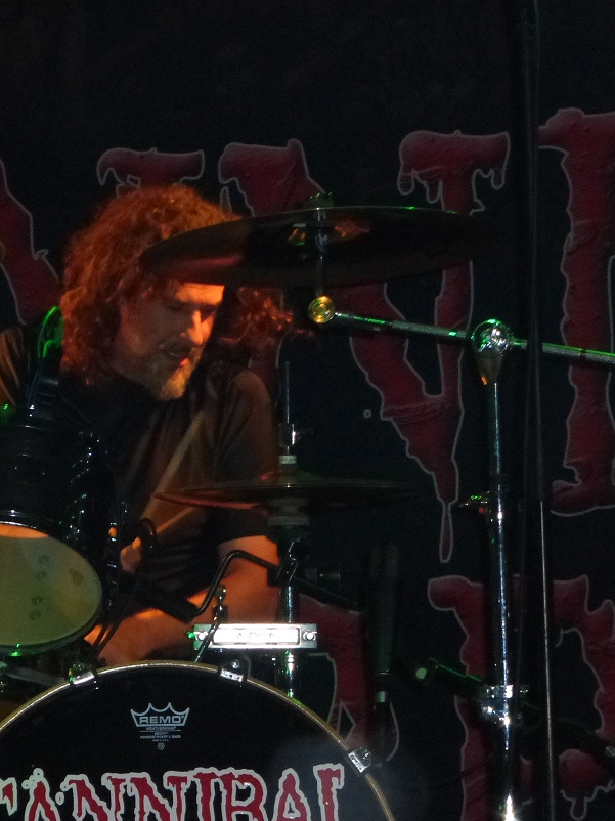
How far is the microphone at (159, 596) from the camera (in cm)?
647.0
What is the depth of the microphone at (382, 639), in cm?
640.0
